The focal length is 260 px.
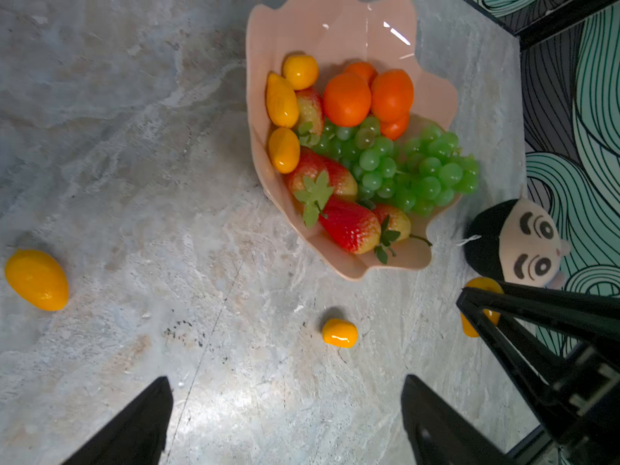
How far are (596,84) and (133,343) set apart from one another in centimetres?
79.9

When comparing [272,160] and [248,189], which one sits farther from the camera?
[248,189]

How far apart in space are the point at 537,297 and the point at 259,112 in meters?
0.229

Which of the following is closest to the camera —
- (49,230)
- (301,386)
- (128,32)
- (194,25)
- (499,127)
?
(49,230)

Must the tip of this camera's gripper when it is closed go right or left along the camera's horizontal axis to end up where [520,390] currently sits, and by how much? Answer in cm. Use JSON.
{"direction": "right", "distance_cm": 13.3}

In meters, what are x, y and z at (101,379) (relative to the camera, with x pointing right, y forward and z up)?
(-0.146, 0.168, -0.096)

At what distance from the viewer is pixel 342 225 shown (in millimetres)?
221

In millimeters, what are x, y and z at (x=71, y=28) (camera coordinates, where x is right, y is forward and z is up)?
(-166, 170, 133)

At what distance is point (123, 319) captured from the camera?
0.177m

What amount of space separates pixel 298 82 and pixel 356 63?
0.075m

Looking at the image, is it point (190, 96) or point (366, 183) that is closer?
point (190, 96)

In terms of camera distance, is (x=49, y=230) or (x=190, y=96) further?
(x=190, y=96)

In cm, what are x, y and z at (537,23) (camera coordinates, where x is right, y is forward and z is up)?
(44.7, 56.8, 38.7)

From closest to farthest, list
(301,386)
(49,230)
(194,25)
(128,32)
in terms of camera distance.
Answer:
(49,230), (128,32), (194,25), (301,386)

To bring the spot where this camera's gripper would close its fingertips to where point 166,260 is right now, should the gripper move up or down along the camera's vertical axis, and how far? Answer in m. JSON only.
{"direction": "up", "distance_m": 0.032}

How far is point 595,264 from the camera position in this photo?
20.87 inches

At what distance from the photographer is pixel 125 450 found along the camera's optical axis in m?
0.061

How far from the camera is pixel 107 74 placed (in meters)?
0.180

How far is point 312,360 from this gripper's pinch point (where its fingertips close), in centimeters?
18.1

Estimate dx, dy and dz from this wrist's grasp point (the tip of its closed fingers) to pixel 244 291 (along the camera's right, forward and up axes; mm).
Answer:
(-51, 133, 3)

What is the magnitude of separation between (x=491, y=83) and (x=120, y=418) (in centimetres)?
62.9

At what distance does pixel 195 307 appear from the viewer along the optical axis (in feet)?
0.669

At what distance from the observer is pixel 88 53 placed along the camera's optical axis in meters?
0.174

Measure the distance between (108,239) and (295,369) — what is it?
0.193m

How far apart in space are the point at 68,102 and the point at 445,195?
0.994 ft

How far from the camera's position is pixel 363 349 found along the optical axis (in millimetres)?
298

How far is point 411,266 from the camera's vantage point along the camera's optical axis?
0.249m
